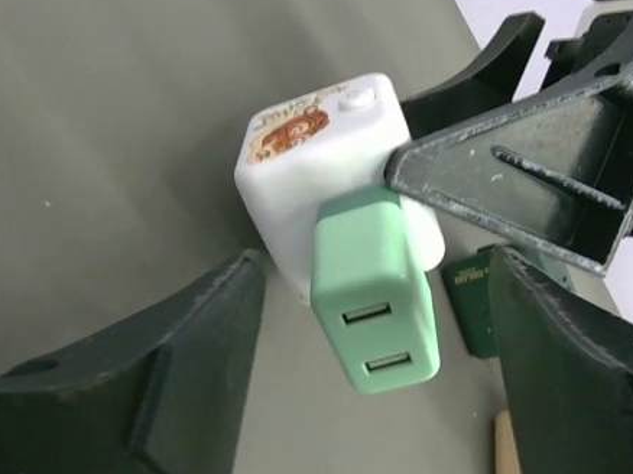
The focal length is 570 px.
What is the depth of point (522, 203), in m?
0.19
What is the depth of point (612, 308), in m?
0.64
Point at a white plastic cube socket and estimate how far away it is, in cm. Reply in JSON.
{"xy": [320, 146], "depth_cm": 17.0}
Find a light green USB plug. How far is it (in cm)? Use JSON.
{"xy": [370, 291], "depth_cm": 14.4}
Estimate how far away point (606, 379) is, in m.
0.07
